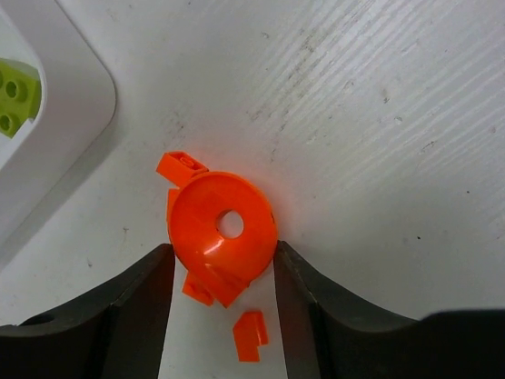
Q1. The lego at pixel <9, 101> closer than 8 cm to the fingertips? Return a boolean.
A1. false

